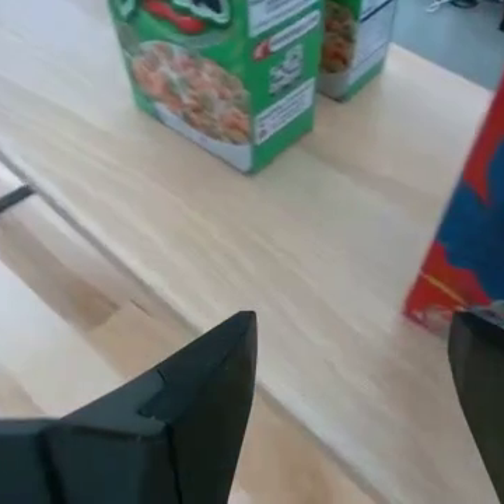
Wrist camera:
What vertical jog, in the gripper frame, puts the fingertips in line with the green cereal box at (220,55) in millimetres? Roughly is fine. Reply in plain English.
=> That's 65mm up, gripper frame.
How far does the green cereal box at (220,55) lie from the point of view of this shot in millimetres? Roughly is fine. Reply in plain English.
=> That's 152mm.
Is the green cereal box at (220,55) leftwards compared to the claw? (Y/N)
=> Y
